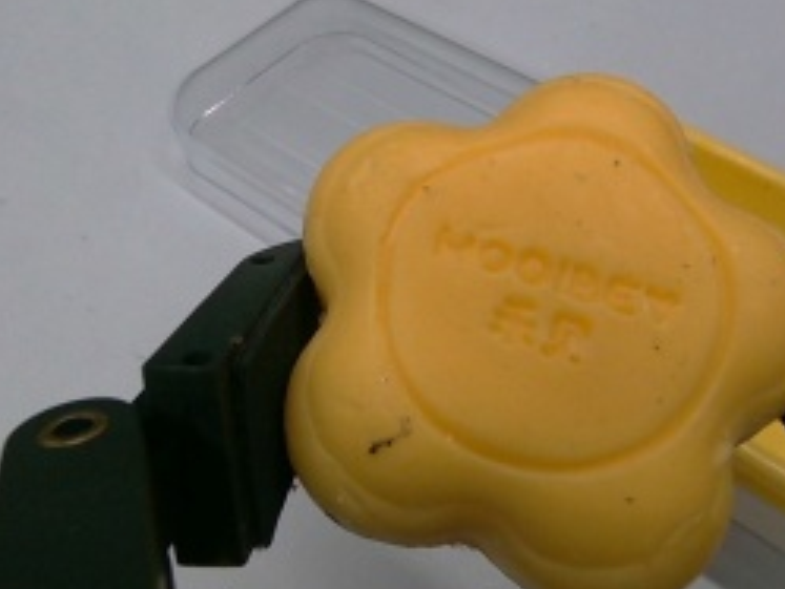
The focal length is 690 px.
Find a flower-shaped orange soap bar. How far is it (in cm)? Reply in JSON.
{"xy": [572, 335], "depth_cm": 6.4}
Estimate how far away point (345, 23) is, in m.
0.295
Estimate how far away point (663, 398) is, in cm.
6.2
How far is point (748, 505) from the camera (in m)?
0.165
